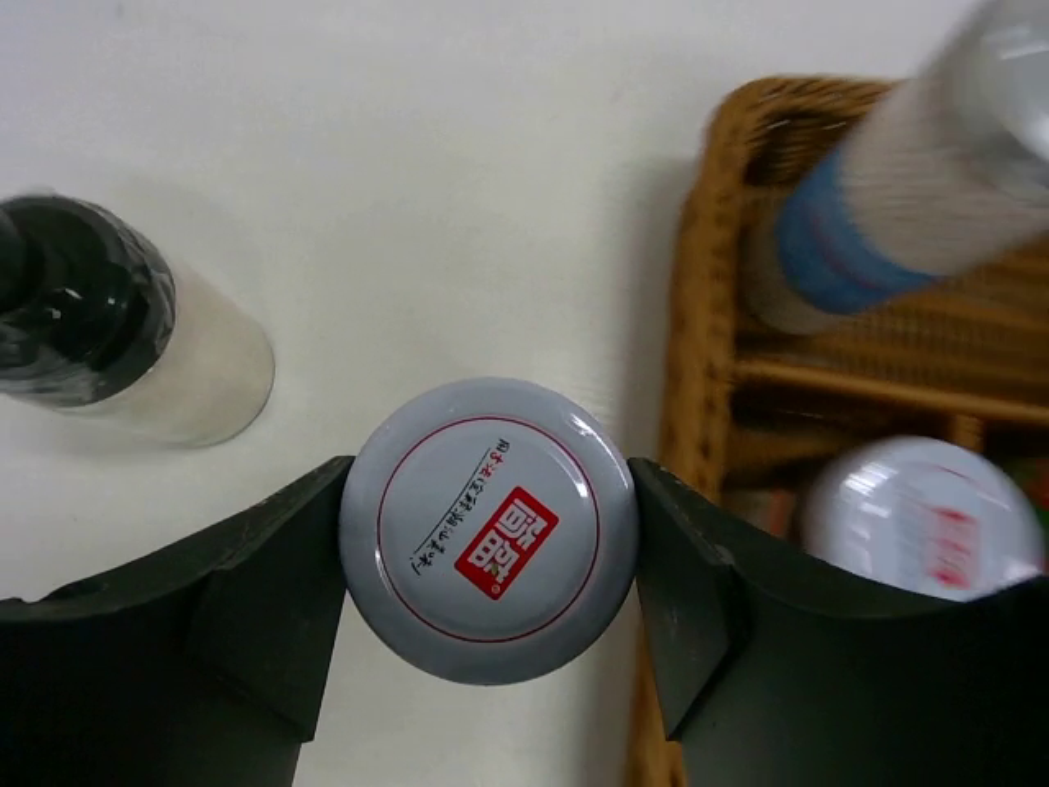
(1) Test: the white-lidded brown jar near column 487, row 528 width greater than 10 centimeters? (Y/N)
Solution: N
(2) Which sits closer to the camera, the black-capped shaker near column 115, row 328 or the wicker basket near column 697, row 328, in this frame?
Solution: Pretty sure it's the black-capped shaker.
